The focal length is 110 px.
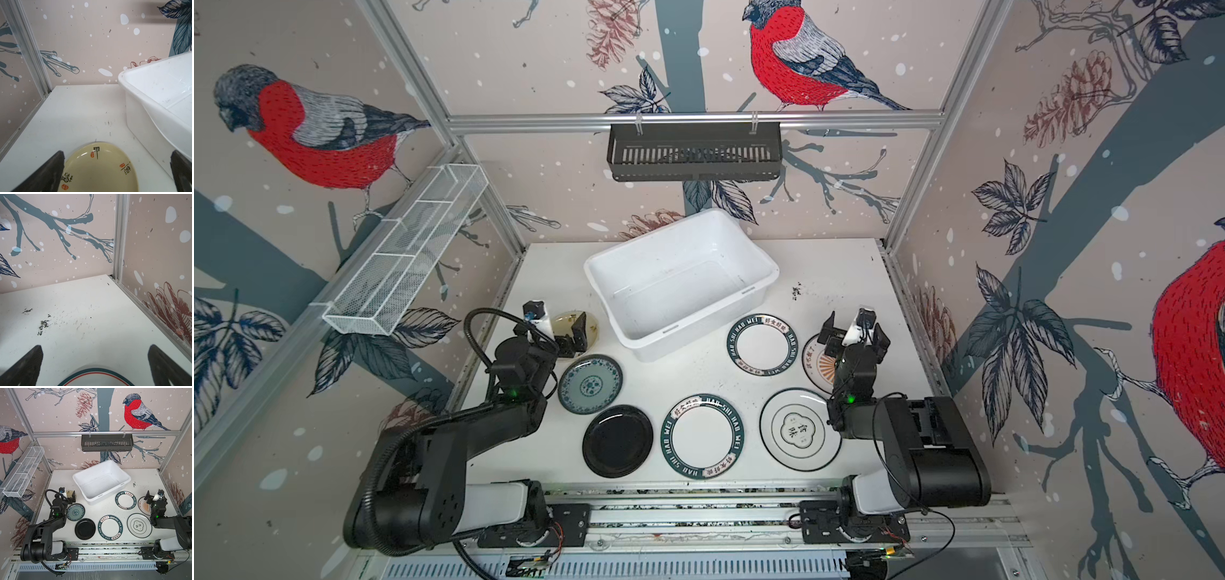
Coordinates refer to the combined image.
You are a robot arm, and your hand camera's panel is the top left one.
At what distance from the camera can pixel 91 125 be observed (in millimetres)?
321

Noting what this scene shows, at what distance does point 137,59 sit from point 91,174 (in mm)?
409

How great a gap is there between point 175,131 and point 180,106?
271 millimetres

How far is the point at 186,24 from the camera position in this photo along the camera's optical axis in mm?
347

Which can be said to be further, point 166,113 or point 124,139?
point 124,139

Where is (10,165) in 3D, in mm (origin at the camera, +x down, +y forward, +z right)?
(137, 273, -176)

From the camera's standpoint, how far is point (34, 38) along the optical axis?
0.444 meters

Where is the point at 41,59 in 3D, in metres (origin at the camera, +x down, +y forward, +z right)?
(-0.137, 0.481, -0.211)

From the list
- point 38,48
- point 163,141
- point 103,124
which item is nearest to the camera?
point 163,141

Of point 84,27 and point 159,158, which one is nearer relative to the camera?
point 159,158

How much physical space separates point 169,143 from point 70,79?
453 mm

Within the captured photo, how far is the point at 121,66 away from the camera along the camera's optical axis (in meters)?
0.461

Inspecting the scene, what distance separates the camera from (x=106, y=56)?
44.8cm

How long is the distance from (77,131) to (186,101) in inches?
14.86

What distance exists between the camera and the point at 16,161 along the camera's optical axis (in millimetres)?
276

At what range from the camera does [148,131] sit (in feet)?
0.653

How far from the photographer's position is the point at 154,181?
0.630ft
